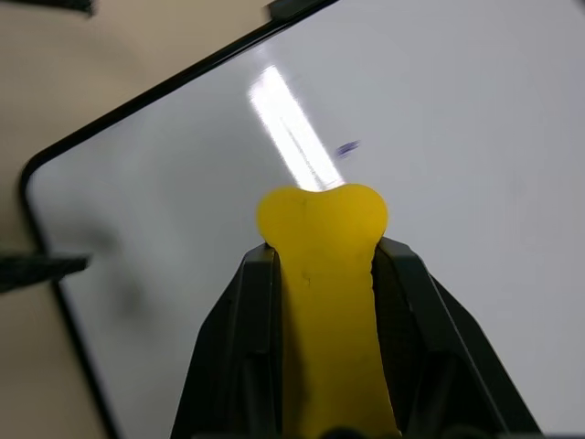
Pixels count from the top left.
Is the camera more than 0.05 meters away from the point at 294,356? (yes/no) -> Yes.
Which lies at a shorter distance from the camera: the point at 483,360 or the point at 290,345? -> point at 483,360
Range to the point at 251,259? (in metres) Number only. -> 0.089
